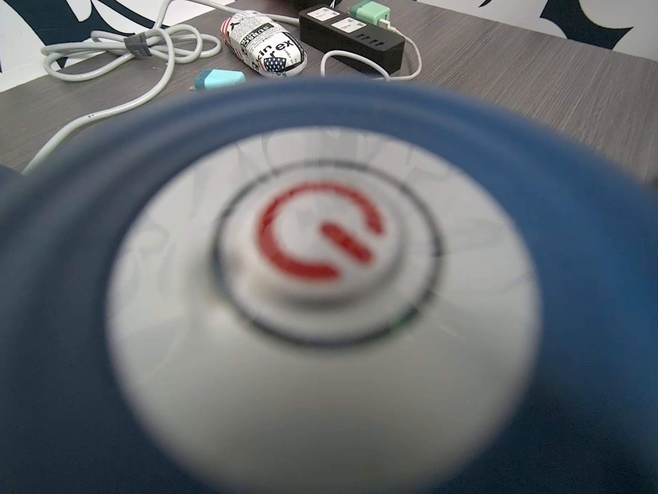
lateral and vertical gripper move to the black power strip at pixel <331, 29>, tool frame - 2.1 centimetres to the right, 15.2 centimetres up.
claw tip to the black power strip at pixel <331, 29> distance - 40.2 centimetres.
